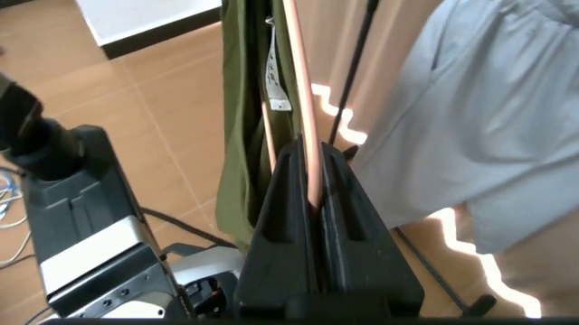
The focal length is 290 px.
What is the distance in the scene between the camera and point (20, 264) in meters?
1.050

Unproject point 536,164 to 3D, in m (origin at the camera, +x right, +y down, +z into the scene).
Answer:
(0.442, 0.003, 0.518)

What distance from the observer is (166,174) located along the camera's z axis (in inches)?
49.82

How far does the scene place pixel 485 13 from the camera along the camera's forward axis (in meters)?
0.348

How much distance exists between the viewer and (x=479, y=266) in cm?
100.7

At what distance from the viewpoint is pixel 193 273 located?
802 millimetres

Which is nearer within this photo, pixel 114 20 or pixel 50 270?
pixel 50 270

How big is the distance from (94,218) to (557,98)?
69.0 cm

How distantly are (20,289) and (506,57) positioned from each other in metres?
1.489

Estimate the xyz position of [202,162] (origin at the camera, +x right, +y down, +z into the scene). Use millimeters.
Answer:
(-378, -4, 1293)

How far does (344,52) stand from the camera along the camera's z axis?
1.030m

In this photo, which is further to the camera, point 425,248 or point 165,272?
point 425,248

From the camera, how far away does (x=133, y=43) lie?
64.84 inches

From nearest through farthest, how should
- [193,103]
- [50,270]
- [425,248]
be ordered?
1. [50,270]
2. [425,248]
3. [193,103]

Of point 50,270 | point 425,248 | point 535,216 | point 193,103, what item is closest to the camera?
point 50,270

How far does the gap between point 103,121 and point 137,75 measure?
318 mm

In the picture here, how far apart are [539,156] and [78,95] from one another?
1.839 metres

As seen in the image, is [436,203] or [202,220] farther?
[202,220]

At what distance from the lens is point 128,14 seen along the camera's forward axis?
1.570 metres

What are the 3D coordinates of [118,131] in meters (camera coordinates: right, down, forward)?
(-0.807, -0.150, 1.383)

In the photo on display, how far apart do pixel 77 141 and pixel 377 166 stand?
60.4cm

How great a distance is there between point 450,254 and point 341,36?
848 mm

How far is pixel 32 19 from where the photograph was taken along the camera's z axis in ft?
5.885
